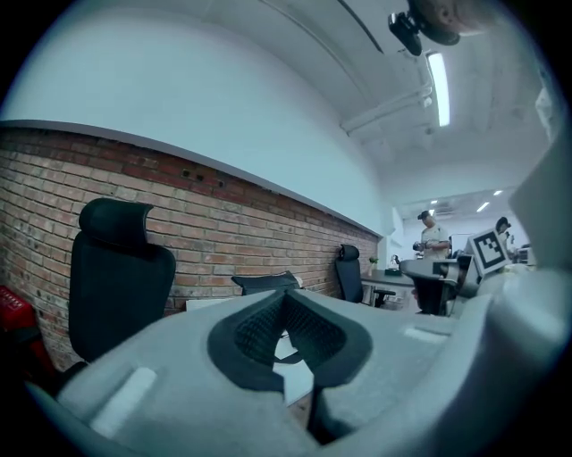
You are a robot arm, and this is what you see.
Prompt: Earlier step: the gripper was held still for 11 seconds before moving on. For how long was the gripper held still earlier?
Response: 11 seconds

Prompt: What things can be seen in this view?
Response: Office chairs, a brick wall, people in the background, a ceiling light, a black-and-white square marker and the gripper.

Prompt: If I'm looking through this camera, how far away is the point at (265, 282)? (in meters) Just the number.
Response: 0.48

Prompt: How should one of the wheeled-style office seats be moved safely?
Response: Hold its backrest and push slowly.

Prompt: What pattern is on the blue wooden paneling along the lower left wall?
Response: It isn't blue wood; it's reddish brick.

